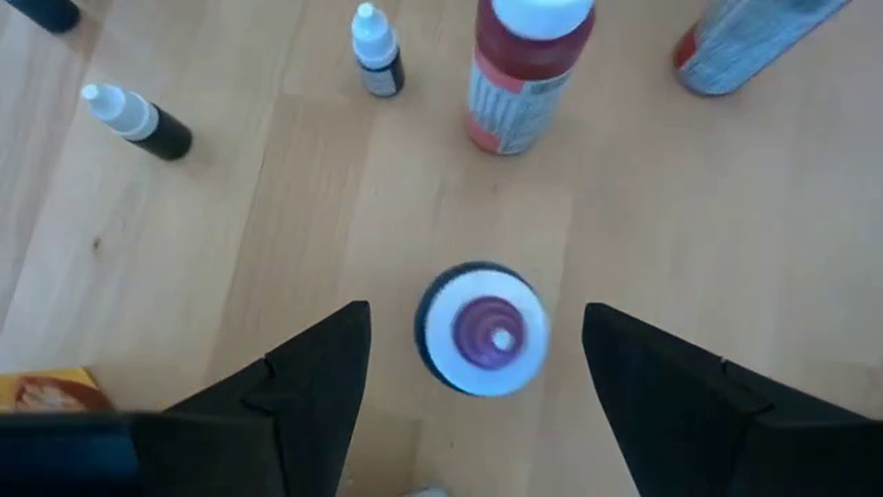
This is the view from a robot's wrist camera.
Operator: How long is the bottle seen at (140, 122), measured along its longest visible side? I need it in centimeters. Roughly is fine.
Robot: 5 cm
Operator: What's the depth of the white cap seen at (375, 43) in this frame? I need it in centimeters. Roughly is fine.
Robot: 17 cm
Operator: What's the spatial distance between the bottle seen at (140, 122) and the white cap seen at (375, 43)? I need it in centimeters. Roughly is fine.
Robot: 10 cm
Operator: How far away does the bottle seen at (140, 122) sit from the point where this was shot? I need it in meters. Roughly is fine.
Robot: 0.17 m
